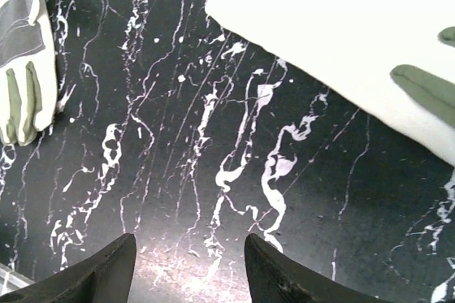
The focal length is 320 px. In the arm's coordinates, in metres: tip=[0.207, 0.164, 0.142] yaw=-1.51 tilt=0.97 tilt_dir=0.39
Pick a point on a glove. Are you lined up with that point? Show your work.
Glove: pixel (10, 34)
Going straight down, the gripper lands at: (257, 226)
Offset right in the image ≈ -0.289 m
Offset up in the image ≈ 0.218 m
Image right, in the arm's axes = (cos(yaw), sin(yaw)) = (cos(-1.51), sin(-1.51)) = (0.061, -0.998)
Image up, in the arm's axes = (-sin(yaw), cos(yaw)) = (0.998, 0.061)
Move = offset right · image right + offset up · image up = -0.289 · (0.061, -0.998) + 0.218 · (0.998, 0.061) = (0.200, 0.302) m
New position = tip + move = (0.207, 0.164) + (0.200, 0.302) = (0.407, 0.466) m
Length of the move = √(0.200² + 0.302²) = 0.362 m
Lined up (within 0.02 m)? 0.362 ≥ 0.02, so no
